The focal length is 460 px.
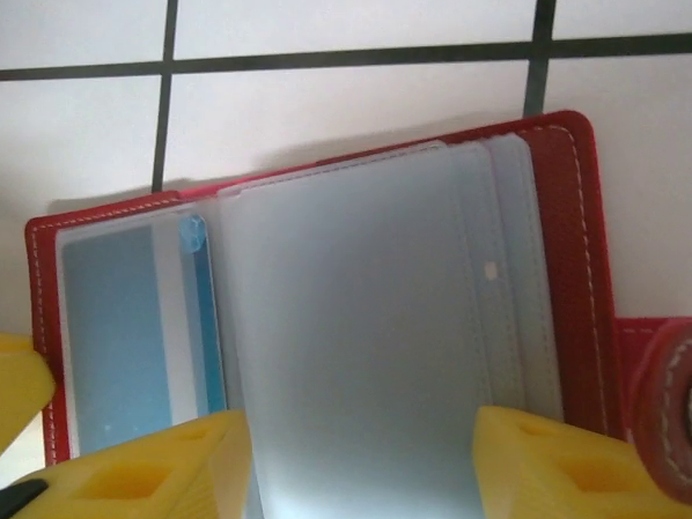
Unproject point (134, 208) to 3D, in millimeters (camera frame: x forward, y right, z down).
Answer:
(129, -59, -14)

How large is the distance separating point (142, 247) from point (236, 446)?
6.5 cm

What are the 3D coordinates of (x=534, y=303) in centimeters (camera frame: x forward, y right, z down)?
(9.0, 3.7, 0.9)

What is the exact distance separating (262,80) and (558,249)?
8.3cm

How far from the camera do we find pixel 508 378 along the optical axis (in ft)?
0.294

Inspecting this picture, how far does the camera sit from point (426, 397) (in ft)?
0.309

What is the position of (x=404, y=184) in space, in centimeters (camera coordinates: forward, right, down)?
(9.5, 1.2, -1.6)

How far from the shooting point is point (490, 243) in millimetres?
90

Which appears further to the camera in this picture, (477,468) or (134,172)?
(134,172)

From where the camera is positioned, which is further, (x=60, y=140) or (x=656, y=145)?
(x=60, y=140)

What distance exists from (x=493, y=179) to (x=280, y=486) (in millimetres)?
85

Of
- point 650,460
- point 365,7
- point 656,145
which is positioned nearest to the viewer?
point 650,460

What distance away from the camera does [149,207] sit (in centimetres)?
12.7

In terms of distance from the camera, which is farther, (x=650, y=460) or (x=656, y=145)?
(x=656, y=145)

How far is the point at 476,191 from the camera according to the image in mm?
91

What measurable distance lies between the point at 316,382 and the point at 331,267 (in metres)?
0.026

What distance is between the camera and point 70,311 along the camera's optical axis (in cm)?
13.4

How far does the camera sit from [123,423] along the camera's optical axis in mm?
126

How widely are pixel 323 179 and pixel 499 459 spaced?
6.6cm

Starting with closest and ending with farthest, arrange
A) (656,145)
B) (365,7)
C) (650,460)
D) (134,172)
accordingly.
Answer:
(650,460), (656,145), (365,7), (134,172)

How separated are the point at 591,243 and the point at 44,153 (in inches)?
6.45

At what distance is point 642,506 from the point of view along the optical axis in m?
0.056

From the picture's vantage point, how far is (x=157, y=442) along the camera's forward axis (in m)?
0.076
